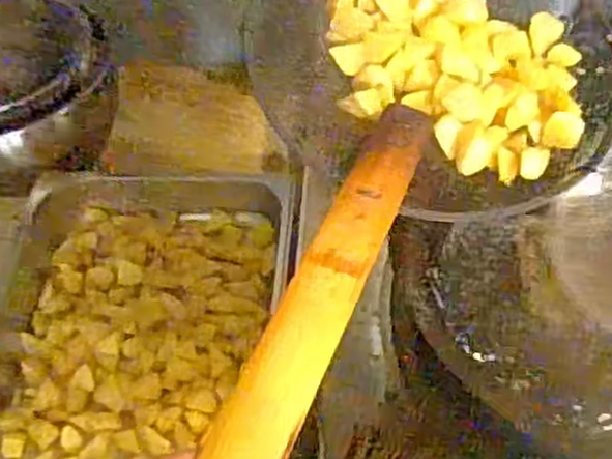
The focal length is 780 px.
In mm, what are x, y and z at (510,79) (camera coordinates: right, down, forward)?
(162, -120, 612)

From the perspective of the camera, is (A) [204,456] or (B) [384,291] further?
(B) [384,291]

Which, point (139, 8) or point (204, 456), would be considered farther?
point (139, 8)

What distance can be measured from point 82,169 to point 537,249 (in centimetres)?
65.8

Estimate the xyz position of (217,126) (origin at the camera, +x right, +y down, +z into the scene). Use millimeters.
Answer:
(-130, -155, 1234)

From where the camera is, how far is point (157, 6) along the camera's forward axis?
46.15 inches

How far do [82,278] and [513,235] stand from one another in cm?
53.1

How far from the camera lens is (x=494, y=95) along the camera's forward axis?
595mm

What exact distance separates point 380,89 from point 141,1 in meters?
0.66

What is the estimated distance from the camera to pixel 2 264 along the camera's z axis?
1.03 m

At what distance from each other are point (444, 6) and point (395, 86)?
0.288 ft

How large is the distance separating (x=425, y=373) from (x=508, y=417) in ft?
0.32

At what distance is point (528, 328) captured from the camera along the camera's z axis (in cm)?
77.4

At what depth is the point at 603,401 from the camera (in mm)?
738

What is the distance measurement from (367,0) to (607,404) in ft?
1.46

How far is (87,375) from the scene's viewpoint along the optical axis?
2.981 ft

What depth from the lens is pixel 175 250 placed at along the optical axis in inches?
40.26

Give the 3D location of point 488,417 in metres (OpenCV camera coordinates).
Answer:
(0.185, 0.191, 0.771)

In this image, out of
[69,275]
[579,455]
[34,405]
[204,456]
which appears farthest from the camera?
[69,275]

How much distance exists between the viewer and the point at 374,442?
0.77 meters

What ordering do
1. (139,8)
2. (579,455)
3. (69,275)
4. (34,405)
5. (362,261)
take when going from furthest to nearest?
1. (139,8)
2. (69,275)
3. (34,405)
4. (579,455)
5. (362,261)

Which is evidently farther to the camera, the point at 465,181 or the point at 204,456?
the point at 465,181

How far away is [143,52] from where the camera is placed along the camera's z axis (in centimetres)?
117.8
